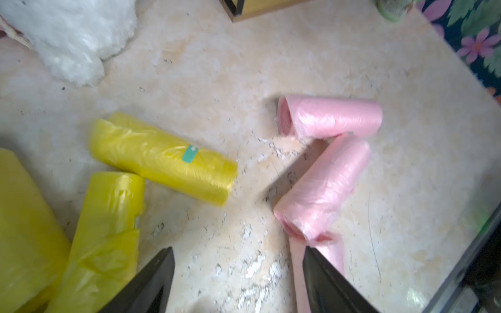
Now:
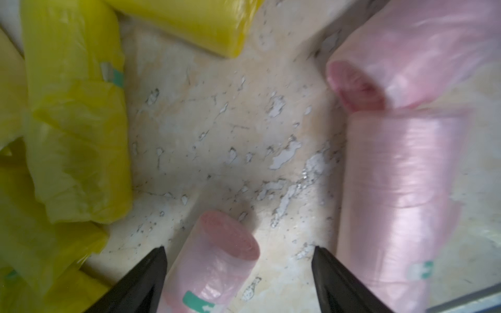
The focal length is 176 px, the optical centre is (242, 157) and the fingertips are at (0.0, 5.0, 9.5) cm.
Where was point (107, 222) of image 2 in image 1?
out of view
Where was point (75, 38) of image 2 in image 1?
[126, 206]
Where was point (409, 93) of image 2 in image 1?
[313, 232]
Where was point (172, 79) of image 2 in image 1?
[175, 216]
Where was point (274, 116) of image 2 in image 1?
[246, 238]
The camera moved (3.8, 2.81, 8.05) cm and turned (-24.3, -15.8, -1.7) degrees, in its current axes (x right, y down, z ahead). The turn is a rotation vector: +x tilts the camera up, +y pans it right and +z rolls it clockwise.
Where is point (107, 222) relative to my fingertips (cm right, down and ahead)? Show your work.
In image 1: out of view, so can't triangulate
Depth by eye ≈ 12.4 cm
Right of the camera ≈ -9.5 cm
Down from the camera ≈ 4.3 cm
Offset = (right, down, depth) − fingertips = (-9.5, 4.3, 12.4) − (0.0, 5.0, 9.5) = (-9.5, -0.7, 2.9) cm
Between the fingers? no
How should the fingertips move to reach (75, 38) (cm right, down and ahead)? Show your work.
In image 1: (126, 206)
Lens distortion: small
Corrected for the turn = (126, 206) rotated by (24.3, 15.8, 1.7) degrees = (188, 126)
Shift in x = 188 − 75 = 113 px
Pixels from centre = 188 − 242 = -54 px
Depth = (focal length × move right − pixels from centre × move ahead) ÷ shift = (176 × 3.8 − (-54) × 8.05) ÷ 113 = (668.8 − (-434.7)) ÷ 113 = 1103.5 ÷ 113 = 9.8 cm
Right of the camera ≈ -9.4 cm
Down from the camera ≈ -6.2 cm
Offset = (right, down, depth) − fingertips = (-9.4, -6.2, 9.8) − (0.0, 5.0, 9.5) = (-9.4, -11.2, 0.3) cm
Between the fingers? no
